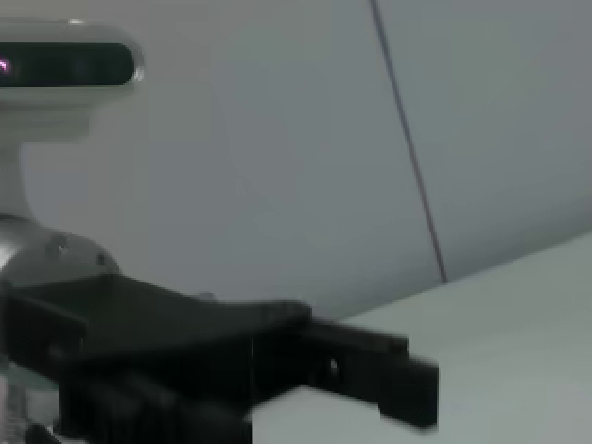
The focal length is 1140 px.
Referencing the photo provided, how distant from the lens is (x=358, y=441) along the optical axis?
65.9 centimetres

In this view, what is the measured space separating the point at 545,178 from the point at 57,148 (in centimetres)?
38.3

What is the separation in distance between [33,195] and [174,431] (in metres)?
0.533

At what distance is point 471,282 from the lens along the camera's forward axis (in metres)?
0.863

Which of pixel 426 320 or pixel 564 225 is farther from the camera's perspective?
pixel 564 225

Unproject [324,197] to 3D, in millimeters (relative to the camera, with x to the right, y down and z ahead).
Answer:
(22, -19, 885)

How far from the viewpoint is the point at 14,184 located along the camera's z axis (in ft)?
1.548

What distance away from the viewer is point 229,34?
2.773 ft

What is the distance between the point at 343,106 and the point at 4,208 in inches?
17.32

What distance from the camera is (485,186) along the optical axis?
0.910 meters

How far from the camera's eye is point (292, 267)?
0.890m

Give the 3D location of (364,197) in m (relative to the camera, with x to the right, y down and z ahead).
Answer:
(0.053, -0.019, 0.892)

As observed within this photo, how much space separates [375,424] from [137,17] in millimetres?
347

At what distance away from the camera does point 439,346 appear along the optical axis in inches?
29.85

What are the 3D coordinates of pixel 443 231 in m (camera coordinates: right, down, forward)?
(0.118, 0.008, 0.911)

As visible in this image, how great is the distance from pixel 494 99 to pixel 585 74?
0.078 metres

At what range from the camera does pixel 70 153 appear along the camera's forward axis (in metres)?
0.841

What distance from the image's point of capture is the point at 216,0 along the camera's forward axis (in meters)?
0.838

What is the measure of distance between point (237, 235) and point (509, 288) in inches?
8.26
